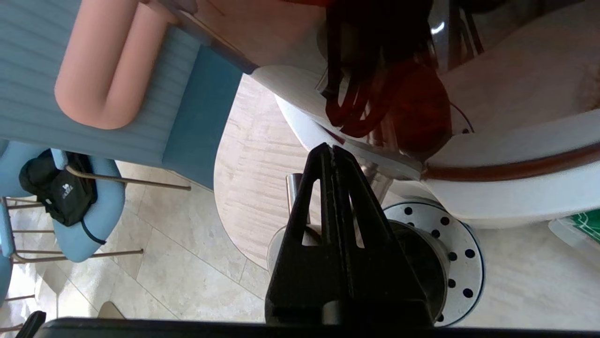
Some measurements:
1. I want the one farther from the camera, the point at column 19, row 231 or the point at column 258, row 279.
The point at column 19, row 231.
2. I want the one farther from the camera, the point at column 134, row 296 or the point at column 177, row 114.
The point at column 134, row 296.
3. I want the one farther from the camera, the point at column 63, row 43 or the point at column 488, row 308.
The point at column 63, row 43.
